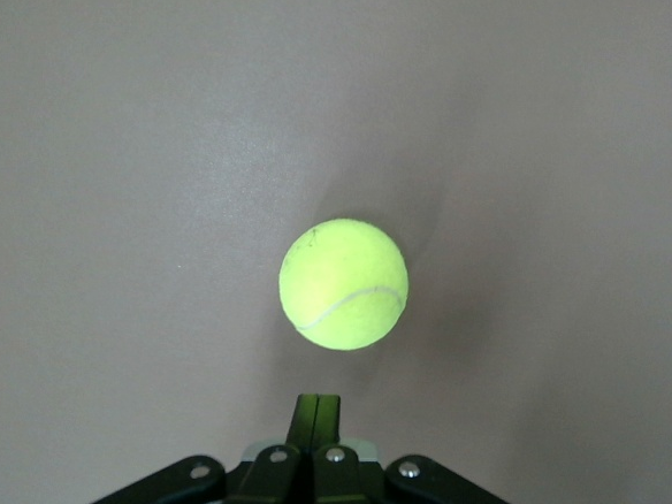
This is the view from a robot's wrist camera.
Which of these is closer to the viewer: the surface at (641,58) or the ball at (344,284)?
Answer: The ball at (344,284).
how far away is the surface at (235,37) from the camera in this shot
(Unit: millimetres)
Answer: Approximately 218 millimetres.
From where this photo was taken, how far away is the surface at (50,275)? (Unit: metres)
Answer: Approximately 0.232 metres.
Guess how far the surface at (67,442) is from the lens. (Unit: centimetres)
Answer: Approximately 24.3 centimetres.
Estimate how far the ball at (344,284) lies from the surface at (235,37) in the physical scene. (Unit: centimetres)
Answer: Approximately 13.6 centimetres.
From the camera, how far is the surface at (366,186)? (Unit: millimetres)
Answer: Approximately 229 millimetres.
